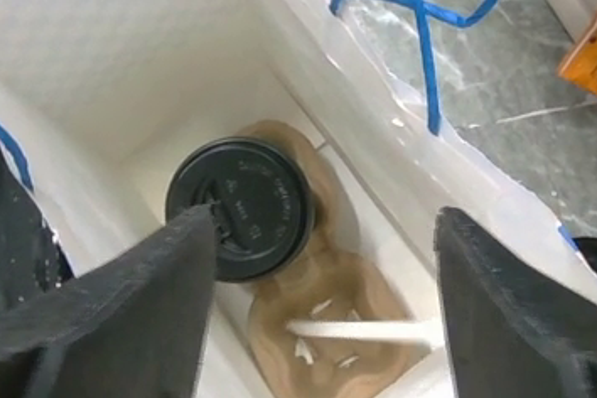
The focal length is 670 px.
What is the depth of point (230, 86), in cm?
50.3
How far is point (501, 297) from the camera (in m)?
0.093
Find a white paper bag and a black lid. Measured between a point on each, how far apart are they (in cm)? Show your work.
White paper bag: pixel (139, 17), depth ≈ 37.0 cm
Black lid: pixel (255, 188), depth ≈ 39.7 cm
Difference across the image ≈ 11.5 cm
Depth difference = 39.7 - 37.0 = 2.7 cm
Distance = √(difference across the image² + depth difference²) = √(11.5² + 2.7²) = 11.8 cm
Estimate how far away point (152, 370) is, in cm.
10.4
